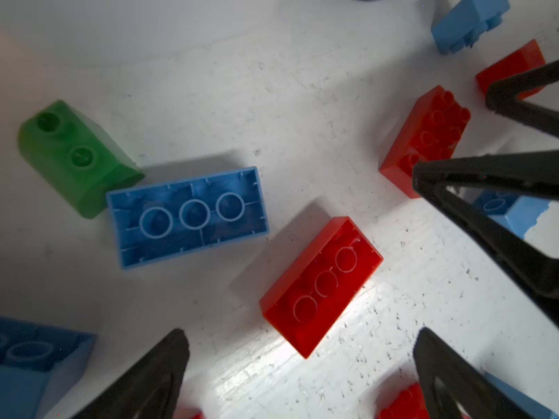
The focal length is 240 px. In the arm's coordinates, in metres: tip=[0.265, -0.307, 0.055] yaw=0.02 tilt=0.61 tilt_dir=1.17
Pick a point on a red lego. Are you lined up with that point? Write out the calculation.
Red lego: pixel (304, 303)
Going straight down, the gripper lands at: (284, 318)
Offset right in the picture ≈ 0.011 m
Offset up in the picture ≈ 0.006 m
Picture right, in the arm's axes = (cos(yaw), sin(yaw)) = (cos(0.02), sin(0.02)) = (1.000, 0.020)
Picture up, in the arm's axes = (-sin(yaw), cos(yaw)) = (-0.020, 1.000)
Move = offset right * picture right + offset up * picture up = 0.011 * (1.000, 0.020) + 0.006 * (-0.020, 1.000) = (0.011, 0.006) m
New position = tip + move = (0.265, -0.307) + (0.011, 0.006) = (0.276, -0.301) m
Distance to move = sqrt(0.011^2 + 0.006^2) = 0.013 m
Lined up (within 0.02 m)? 0.013 < 0.02, so yes
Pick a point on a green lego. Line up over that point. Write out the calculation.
Green lego: pixel (69, 149)
Going straight down, the gripper lands at: (284, 318)
Offset right in the picture ≈ -0.087 m
Offset up in the picture ≈ 0.071 m
Picture right, in the arm's axes = (cos(yaw), sin(yaw)) = (cos(0.02), sin(0.02)) = (1.000, 0.020)
Picture up, in the arm's axes = (-sin(yaw), cos(yaw)) = (-0.020, 1.000)
Move = offset right * picture right + offset up * picture up = -0.087 * (1.000, 0.020) + 0.071 * (-0.020, 1.000) = (-0.088, 0.069) m
New position = tip + move = (0.265, -0.307) + (-0.088, 0.069) = (0.177, -0.238) m
Distance to move = sqrt((-0.088)^2 + 0.069^2) = 0.112 m
Lined up to begin with (within 0.02 m)? 0.112 >= 0.02, so no
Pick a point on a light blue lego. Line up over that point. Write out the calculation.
Light blue lego: pixel (180, 217)
Going straight down, the gripper lands at: (284, 318)
Offset right in the picture ≈ -0.048 m
Offset up in the picture ≈ 0.047 m
Picture right, in the arm's axes = (cos(yaw), sin(yaw)) = (cos(0.02), sin(0.02)) = (1.000, 0.020)
Picture up, in the arm's axes = (-sin(yaw), cos(yaw)) = (-0.020, 1.000)
Move = offset right * picture right + offset up * picture up = -0.048 * (1.000, 0.020) + 0.047 * (-0.020, 1.000) = (-0.049, 0.046) m
New position = tip + move = (0.265, -0.307) + (-0.049, 0.046) = (0.216, -0.261) m
Distance to move = sqrt((-0.049)^2 + 0.046^2) = 0.067 m
Lined up to begin with (within 0.02 m)? 0.067 >= 0.02, so no
